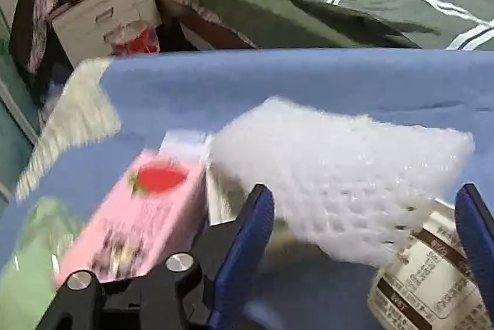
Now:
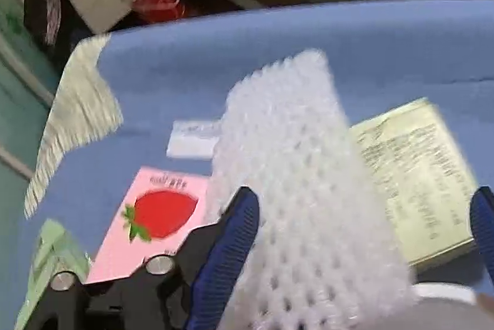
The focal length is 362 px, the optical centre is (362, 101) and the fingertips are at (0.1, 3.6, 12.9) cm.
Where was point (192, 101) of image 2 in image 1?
[185, 116]
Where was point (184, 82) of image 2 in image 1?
[180, 101]
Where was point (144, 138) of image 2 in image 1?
[139, 142]
